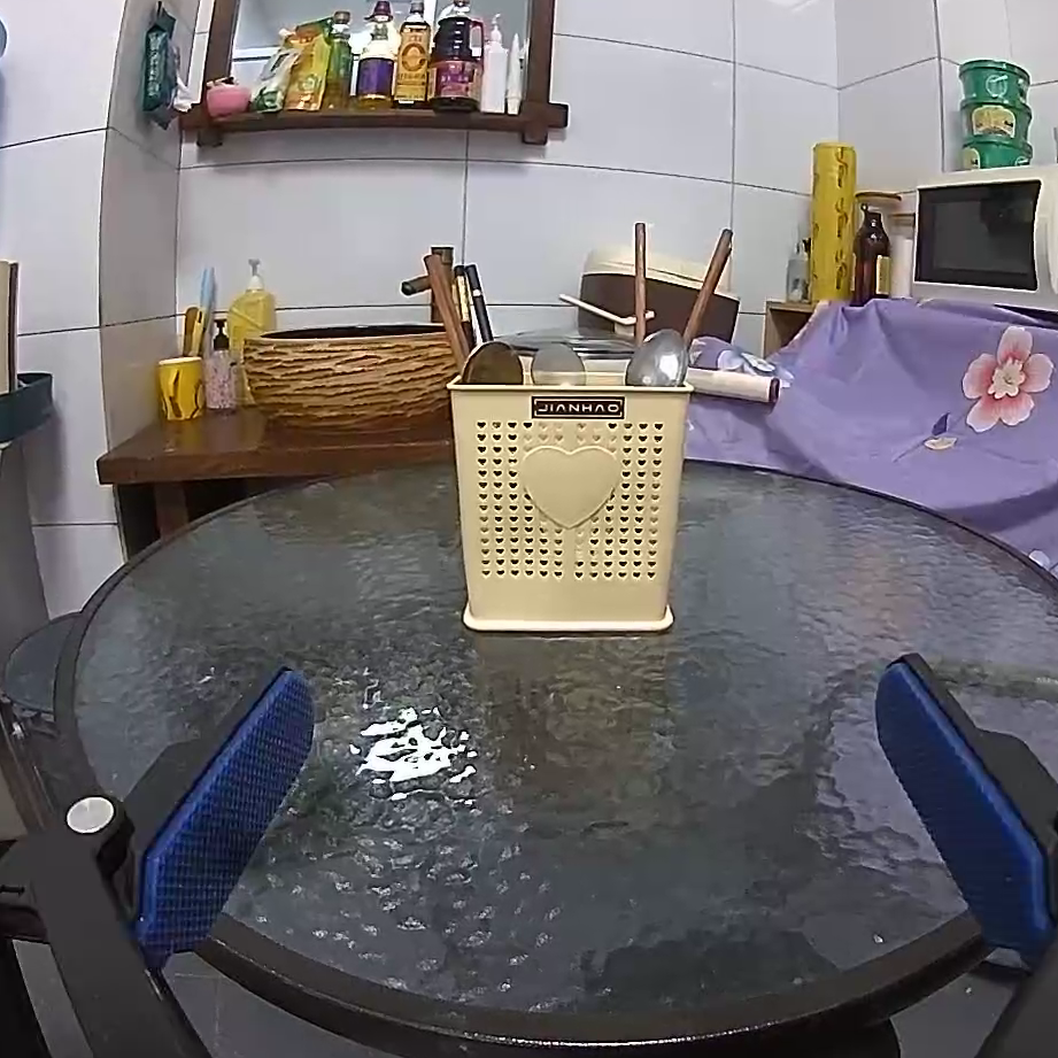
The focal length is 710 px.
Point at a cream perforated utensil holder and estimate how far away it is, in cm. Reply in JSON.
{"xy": [569, 480], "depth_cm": 41.6}
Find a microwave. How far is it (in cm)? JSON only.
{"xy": [1002, 237], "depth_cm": 100.9}
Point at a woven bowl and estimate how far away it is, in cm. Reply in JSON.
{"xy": [307, 377], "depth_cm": 94.1}
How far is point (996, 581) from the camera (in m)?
0.519
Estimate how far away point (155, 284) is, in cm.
107.8
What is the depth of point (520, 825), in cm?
26.8
